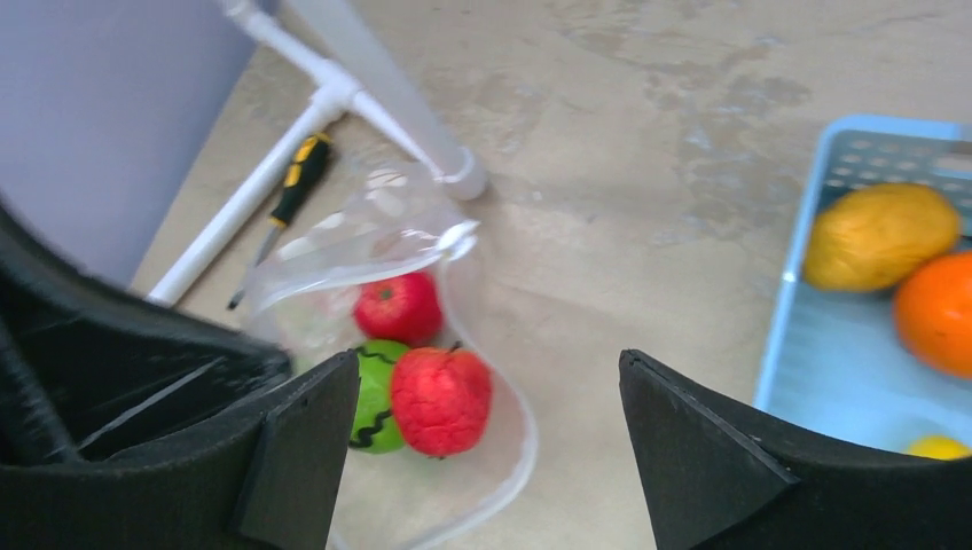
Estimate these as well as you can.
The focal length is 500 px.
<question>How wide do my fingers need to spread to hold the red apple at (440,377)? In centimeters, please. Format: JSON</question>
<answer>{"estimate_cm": 6}</answer>
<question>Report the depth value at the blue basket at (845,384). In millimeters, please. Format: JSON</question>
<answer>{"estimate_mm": 326}</answer>
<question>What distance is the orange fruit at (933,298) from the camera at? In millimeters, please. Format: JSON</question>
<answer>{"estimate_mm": 276}</answer>
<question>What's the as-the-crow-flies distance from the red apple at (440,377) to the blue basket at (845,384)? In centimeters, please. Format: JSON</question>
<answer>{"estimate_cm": 27}</answer>
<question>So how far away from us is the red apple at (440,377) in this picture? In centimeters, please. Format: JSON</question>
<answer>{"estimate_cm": 29}</answer>
